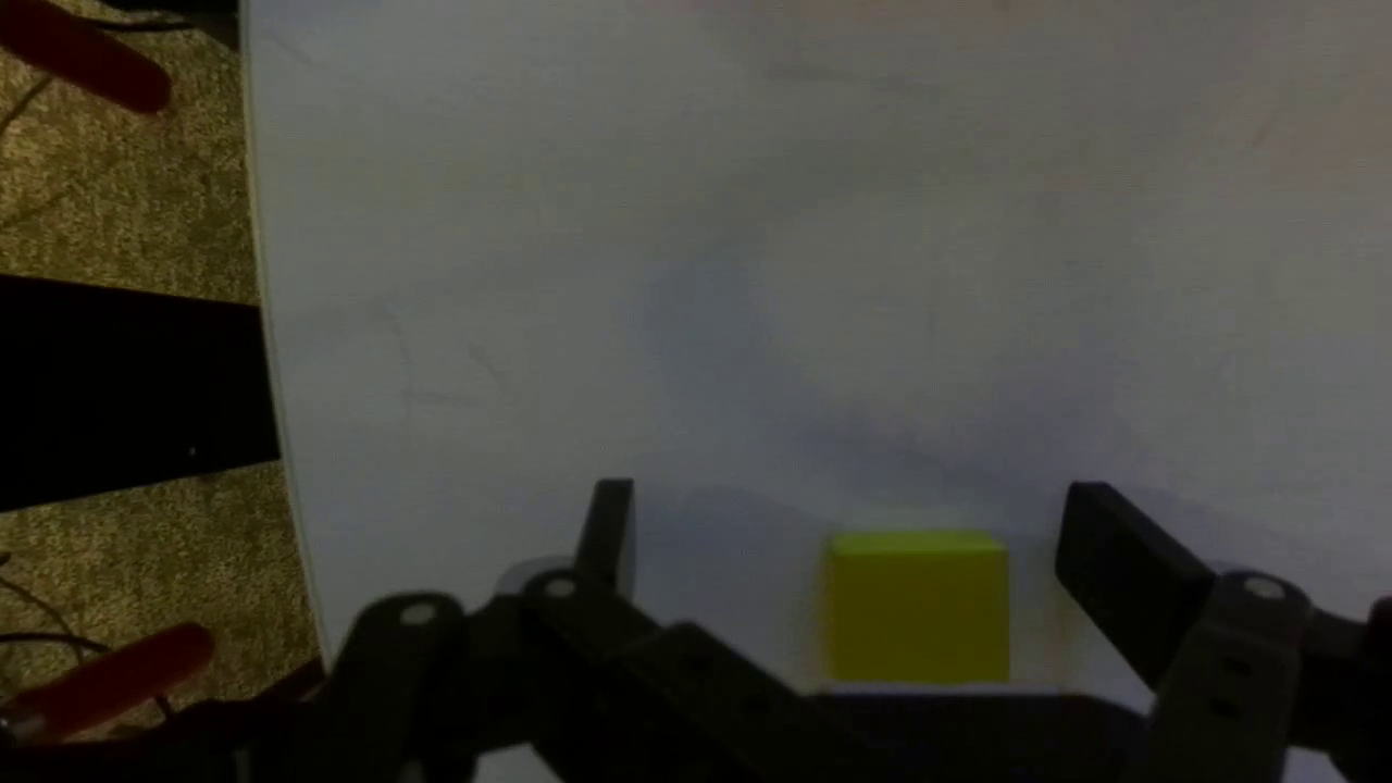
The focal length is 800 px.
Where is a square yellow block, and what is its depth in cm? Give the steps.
Location: (916, 618)
Edge pixels: (824, 606), (1008, 606)
Size in the image = 1008 - 824 = 184 px
Real size ≈ 3.6 cm
Distance from the camera = focal length × real size / size in the image = 800 × 3.6 / 184 = 15.7 cm
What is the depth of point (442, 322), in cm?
16.7
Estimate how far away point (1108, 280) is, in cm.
16.0
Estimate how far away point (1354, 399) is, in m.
0.158
